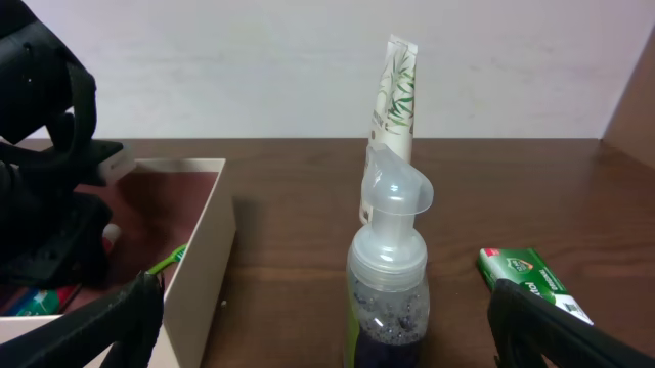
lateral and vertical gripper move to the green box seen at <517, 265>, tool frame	175 mm to the right, 123 mm down
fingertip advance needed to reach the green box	172 mm
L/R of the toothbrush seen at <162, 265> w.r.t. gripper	left
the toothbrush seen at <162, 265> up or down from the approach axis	down
